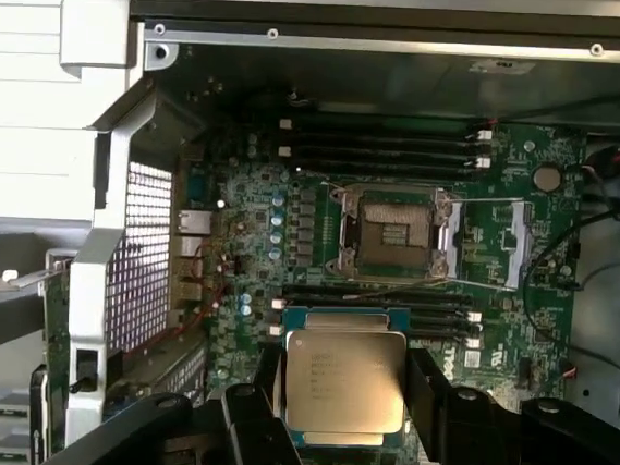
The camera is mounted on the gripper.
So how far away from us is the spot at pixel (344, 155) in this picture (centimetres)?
~33.9 cm
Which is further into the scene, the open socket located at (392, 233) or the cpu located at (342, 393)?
The open socket
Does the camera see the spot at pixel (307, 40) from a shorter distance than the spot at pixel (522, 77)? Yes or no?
Yes
